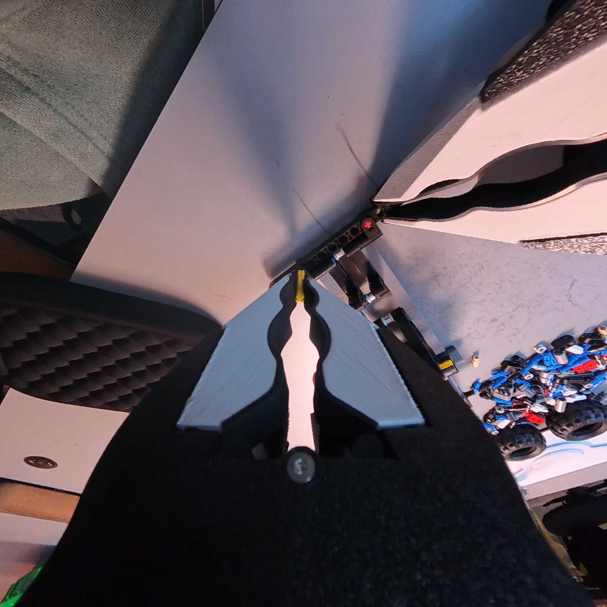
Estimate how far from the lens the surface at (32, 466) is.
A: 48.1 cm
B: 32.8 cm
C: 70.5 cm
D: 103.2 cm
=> B
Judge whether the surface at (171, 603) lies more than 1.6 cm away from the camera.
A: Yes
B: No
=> A
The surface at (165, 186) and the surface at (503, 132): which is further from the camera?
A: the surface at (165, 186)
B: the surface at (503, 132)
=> A
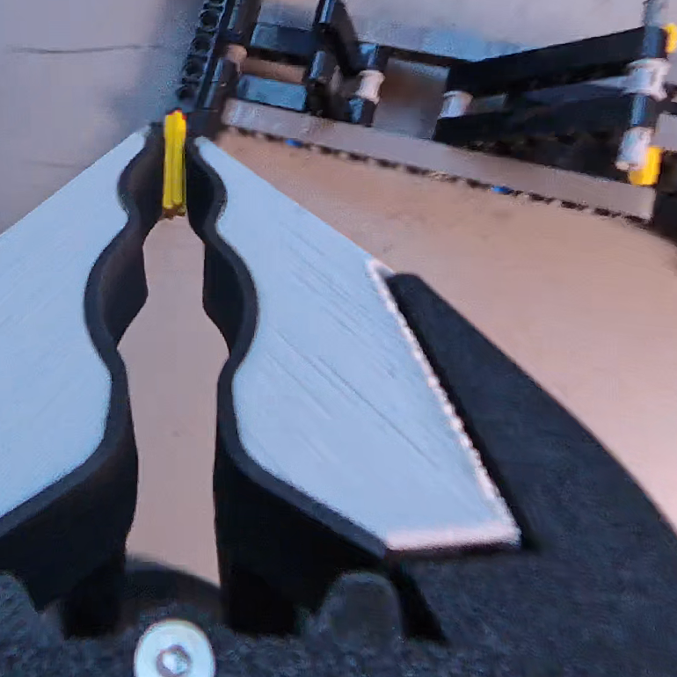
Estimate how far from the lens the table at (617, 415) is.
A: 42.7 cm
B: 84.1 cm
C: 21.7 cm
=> C
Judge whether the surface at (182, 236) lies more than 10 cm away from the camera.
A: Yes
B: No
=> A
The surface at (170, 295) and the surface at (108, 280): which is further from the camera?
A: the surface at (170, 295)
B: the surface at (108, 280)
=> A
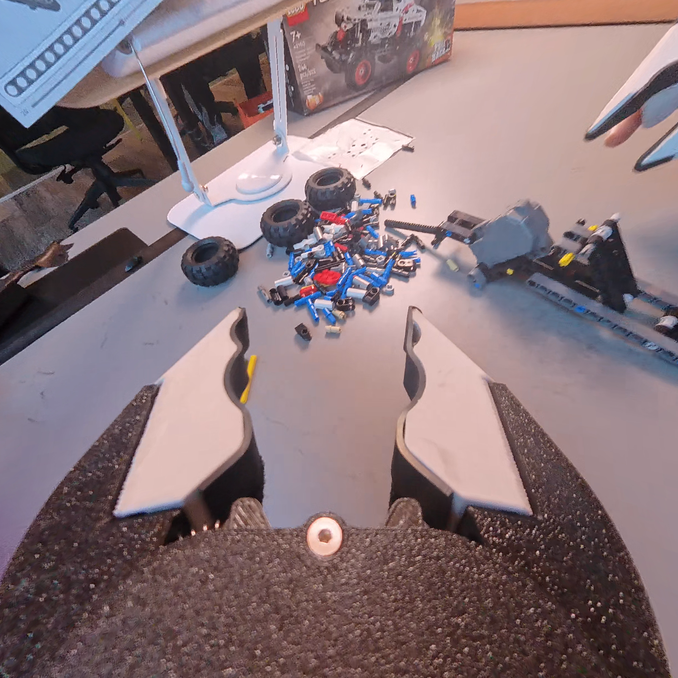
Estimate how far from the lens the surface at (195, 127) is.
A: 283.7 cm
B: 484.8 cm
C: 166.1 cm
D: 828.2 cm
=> C
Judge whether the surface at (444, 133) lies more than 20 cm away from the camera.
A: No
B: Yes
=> B
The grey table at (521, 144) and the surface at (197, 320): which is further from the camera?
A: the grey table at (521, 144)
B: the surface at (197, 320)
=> A
